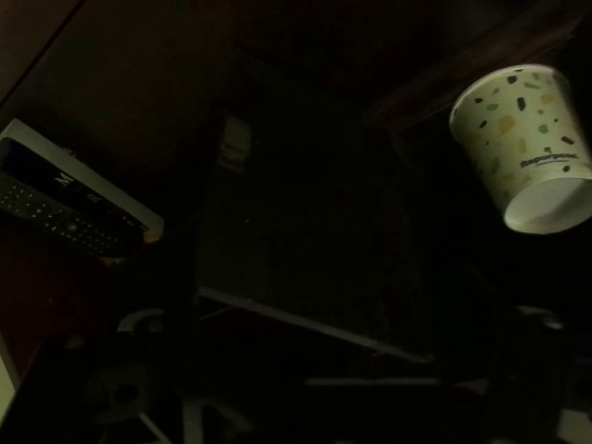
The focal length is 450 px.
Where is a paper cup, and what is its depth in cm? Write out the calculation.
Position in the image: (513, 119)
Edge pixels: (497, 71), (551, 232)
Size in pixels = √((551 - 497)² + (232 - 71)²) = 170 px
Real size ≈ 13.3 cm
Depth = focal length × real size / size in pixels = 450 × 13.3 / 170 = 35.2 cm
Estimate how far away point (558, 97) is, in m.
0.334
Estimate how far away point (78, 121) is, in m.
0.443
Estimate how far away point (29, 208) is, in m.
0.465
